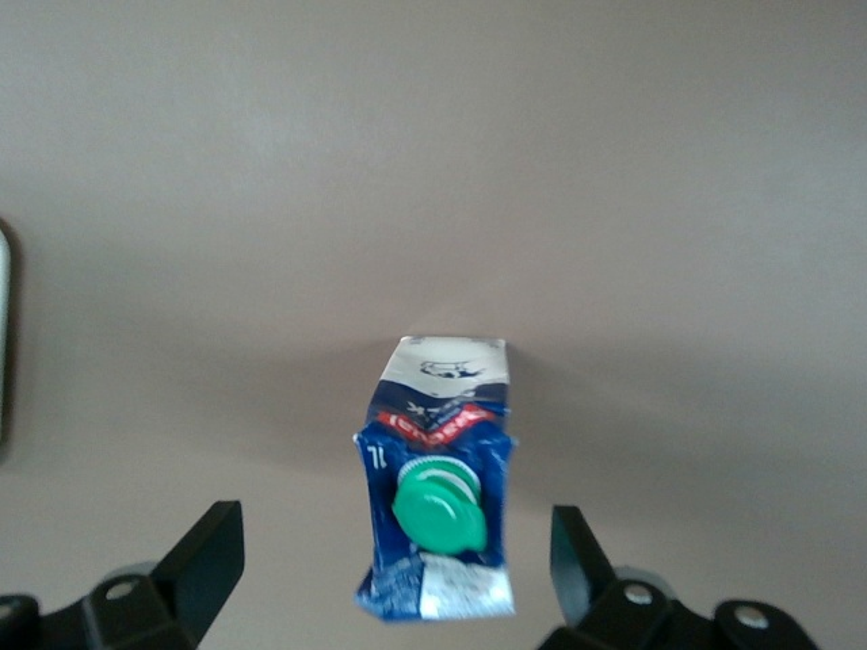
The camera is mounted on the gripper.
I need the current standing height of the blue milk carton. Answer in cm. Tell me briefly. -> In this pose, the height of the blue milk carton is 20.3 centimeters.
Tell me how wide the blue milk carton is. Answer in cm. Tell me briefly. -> The blue milk carton has a width of 5.2 centimeters.
